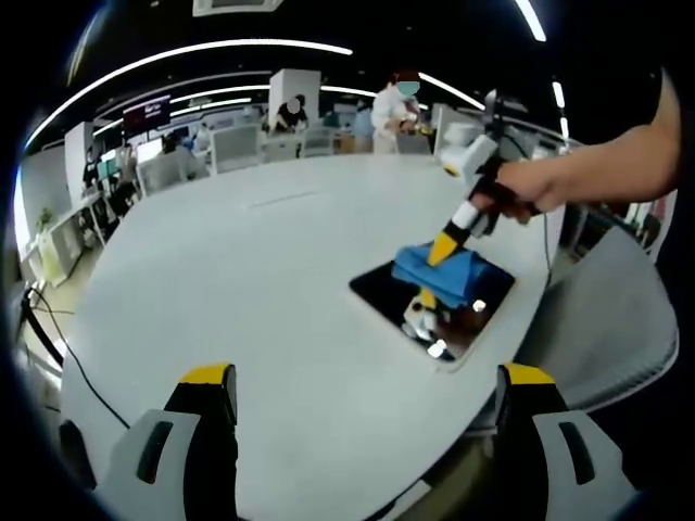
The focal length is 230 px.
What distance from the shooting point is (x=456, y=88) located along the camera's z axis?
12.421 ft

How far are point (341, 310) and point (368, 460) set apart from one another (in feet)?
0.533

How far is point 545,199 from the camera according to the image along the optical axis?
21.0 centimetres

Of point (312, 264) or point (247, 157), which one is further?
point (247, 157)

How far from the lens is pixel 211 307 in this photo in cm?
23.8

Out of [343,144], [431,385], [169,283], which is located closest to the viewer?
[431,385]

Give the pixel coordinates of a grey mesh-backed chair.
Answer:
[608, 326]

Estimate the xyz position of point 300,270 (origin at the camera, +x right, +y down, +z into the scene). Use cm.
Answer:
(-8.2, 0.8, 31.2)

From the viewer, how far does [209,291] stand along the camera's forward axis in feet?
0.856

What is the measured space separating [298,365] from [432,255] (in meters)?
0.212

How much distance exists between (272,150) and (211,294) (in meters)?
2.801

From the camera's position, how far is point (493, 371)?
0.189 m

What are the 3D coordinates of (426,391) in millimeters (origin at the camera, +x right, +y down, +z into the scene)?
(59, 112, 177)

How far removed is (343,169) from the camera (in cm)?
89.2

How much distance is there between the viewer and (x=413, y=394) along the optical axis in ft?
0.572

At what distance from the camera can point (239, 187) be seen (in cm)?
67.5

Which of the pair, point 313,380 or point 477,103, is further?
point 477,103

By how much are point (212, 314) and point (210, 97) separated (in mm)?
6561
